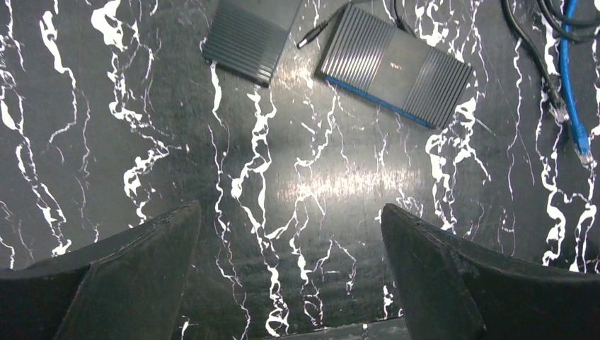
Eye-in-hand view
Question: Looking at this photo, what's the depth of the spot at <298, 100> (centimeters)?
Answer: approximately 31.0 cm

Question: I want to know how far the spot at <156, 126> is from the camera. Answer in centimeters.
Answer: approximately 30.2 cm

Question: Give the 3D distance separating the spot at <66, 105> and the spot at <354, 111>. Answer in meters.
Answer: approximately 0.282 m

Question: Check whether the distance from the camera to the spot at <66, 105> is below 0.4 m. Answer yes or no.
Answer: yes

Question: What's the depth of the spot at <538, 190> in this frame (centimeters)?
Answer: approximately 35.5 cm

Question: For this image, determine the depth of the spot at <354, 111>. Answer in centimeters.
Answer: approximately 31.7 cm

